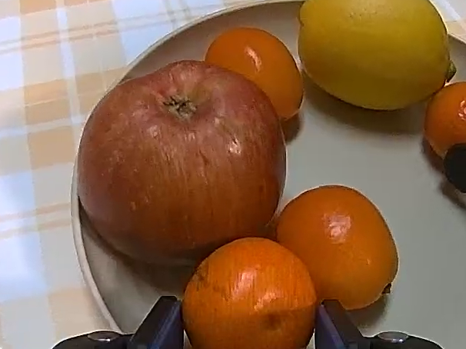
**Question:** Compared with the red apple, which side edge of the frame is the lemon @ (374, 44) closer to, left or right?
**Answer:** Right.

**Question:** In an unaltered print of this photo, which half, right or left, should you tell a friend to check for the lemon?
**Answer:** Right.

